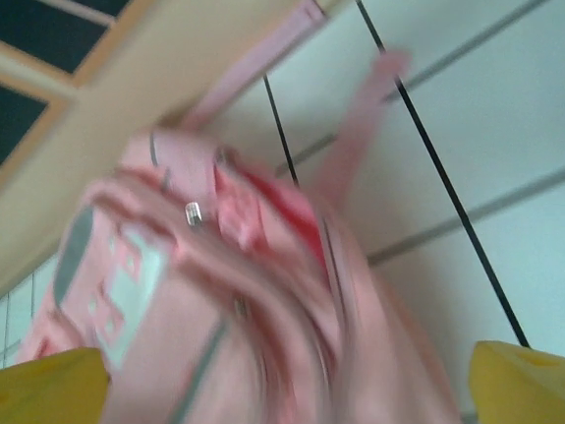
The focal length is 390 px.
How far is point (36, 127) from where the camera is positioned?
0.40 m

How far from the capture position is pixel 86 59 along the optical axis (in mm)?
343

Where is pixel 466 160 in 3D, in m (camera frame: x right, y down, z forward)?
(0.109, -0.030, 0.232)

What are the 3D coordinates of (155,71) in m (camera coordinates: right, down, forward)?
(-0.118, -0.131, 0.362)

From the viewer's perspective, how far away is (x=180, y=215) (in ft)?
0.89

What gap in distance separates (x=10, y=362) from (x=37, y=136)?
0.40 m

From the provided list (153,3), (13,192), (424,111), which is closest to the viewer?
(424,111)

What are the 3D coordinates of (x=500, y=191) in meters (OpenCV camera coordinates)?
(0.121, -0.011, 0.217)

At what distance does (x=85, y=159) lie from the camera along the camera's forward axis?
44.6cm

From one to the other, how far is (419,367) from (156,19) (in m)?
0.32

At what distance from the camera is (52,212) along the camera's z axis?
0.52 meters

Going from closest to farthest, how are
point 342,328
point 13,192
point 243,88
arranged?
point 342,328 → point 243,88 → point 13,192

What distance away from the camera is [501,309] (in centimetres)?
20.3

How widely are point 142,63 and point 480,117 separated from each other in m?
0.28

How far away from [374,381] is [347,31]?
0.841ft

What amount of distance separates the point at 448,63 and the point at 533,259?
13.3 centimetres

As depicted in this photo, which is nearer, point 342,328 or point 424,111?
point 342,328

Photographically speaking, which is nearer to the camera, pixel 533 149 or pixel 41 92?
pixel 533 149

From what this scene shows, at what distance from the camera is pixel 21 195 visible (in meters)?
0.48

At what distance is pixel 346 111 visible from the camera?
0.29m

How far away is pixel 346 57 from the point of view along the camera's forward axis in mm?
306

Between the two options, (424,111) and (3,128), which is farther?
(3,128)

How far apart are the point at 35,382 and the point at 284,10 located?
33.3 cm
